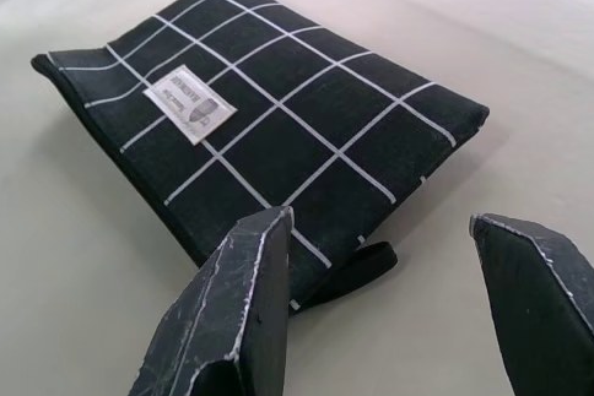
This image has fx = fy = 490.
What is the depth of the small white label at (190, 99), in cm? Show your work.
Real size ≈ 2.4 cm
Endpoints: (171, 119), (206, 85)
Size in the image = √((206 − 171)² + (119 − 85)²) = 49 px
Depth = focal length × real size / size in the image = 490 × 2.4 / 49 = 24.0 cm
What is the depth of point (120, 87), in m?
0.25
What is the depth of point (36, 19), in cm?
34.8
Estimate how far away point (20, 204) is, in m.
0.24
